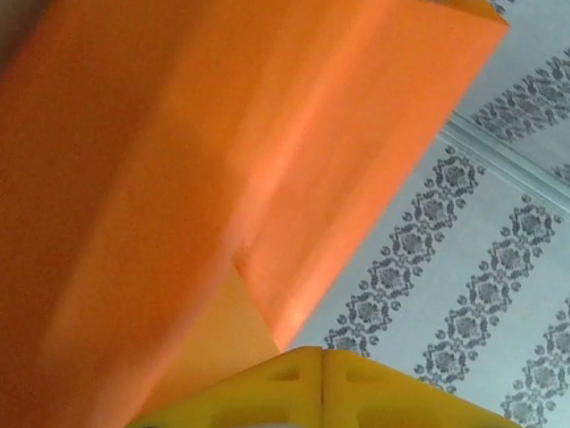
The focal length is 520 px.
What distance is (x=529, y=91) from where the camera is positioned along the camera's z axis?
541 millimetres

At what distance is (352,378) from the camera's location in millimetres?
82

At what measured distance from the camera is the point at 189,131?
0.078 m

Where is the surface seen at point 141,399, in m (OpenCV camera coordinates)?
(-0.026, 0.034, 0.098)

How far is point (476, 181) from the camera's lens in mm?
755

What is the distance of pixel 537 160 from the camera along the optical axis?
705mm

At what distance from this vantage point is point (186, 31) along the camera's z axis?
0.075 meters

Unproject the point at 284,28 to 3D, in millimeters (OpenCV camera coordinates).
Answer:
(0, -27, 74)

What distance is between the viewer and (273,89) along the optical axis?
0.077m

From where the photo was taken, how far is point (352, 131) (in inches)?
5.00

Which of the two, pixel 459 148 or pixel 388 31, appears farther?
pixel 459 148

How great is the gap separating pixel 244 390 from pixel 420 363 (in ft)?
2.435

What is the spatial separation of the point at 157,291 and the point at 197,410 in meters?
0.022

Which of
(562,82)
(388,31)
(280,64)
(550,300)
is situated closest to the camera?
(280,64)

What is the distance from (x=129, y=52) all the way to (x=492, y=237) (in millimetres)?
756

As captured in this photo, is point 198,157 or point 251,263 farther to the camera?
point 251,263

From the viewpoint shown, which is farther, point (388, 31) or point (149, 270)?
point (388, 31)

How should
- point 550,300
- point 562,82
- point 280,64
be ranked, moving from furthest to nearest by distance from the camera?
1. point 550,300
2. point 562,82
3. point 280,64

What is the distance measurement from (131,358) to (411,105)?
0.297ft

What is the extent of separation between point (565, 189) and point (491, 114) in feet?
0.579

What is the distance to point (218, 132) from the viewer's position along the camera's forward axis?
7.8 cm

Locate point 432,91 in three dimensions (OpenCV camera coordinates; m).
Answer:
(0.041, -0.034, 0.140)
